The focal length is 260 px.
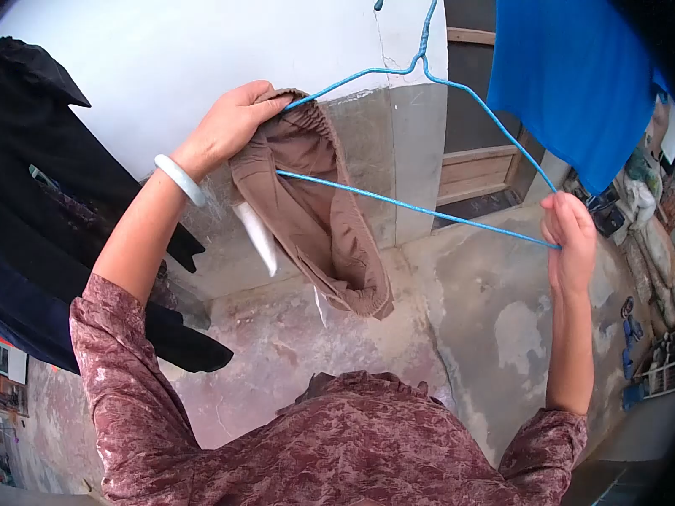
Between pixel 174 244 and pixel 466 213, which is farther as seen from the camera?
pixel 466 213

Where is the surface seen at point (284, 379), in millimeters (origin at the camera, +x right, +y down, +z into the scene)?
(-295, 733, 1346)

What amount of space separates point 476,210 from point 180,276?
6.551 ft

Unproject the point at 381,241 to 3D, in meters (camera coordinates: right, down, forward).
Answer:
(0.268, -0.070, 1.567)

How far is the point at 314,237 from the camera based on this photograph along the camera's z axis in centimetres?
42.4

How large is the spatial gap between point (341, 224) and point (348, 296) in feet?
0.43

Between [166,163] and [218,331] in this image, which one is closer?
[166,163]

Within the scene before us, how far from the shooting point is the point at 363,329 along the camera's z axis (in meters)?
1.42

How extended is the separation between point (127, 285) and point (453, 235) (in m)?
1.71

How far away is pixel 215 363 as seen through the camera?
0.59 meters

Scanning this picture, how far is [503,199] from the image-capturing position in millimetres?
1650

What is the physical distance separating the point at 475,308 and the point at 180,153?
1582mm

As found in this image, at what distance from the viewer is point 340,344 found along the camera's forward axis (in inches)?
55.47

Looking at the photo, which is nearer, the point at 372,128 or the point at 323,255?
the point at 323,255

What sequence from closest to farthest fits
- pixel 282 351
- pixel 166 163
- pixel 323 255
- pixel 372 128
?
pixel 166 163 → pixel 323 255 → pixel 372 128 → pixel 282 351

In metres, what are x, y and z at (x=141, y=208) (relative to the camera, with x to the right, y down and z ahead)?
(-0.177, -0.044, 0.185)

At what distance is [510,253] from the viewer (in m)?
1.47

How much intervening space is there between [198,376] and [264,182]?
5.304 feet

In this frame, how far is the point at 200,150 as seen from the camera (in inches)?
7.98

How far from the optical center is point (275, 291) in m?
1.59

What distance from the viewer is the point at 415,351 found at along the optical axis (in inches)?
51.96

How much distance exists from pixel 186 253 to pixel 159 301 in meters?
0.28

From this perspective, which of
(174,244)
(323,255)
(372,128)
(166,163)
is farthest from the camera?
(372,128)
